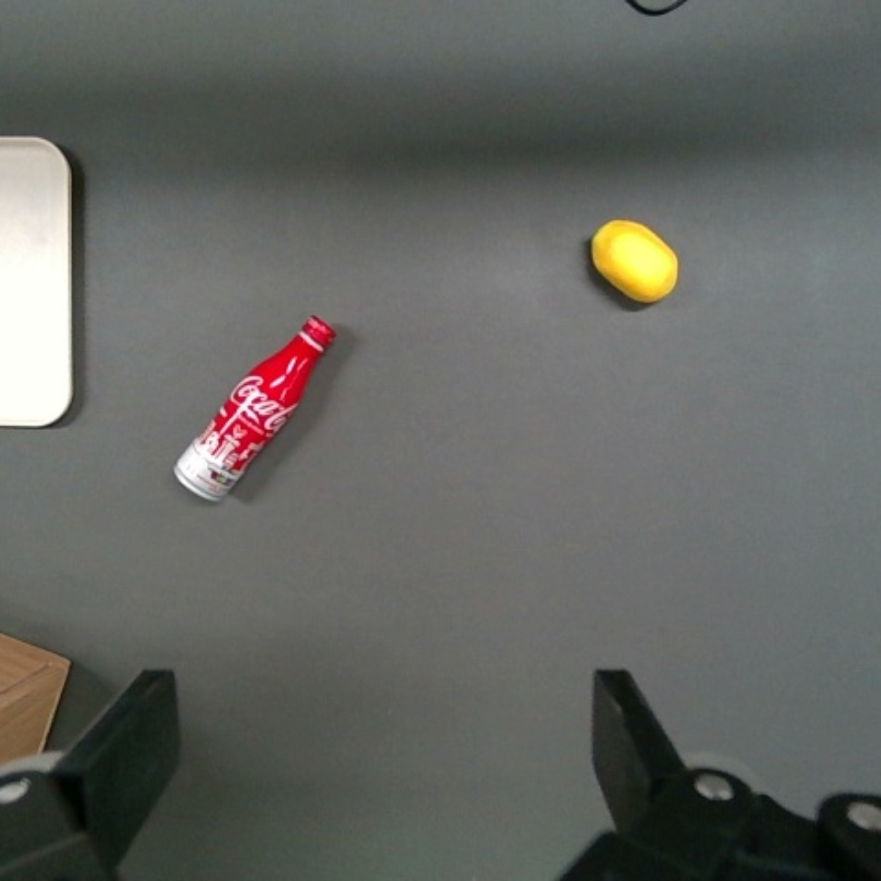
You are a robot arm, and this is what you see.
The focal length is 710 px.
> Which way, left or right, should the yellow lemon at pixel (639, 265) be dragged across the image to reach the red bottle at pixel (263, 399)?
left
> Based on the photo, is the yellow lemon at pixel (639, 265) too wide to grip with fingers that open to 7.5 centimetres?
nope
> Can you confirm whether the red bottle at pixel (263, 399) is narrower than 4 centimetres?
nope
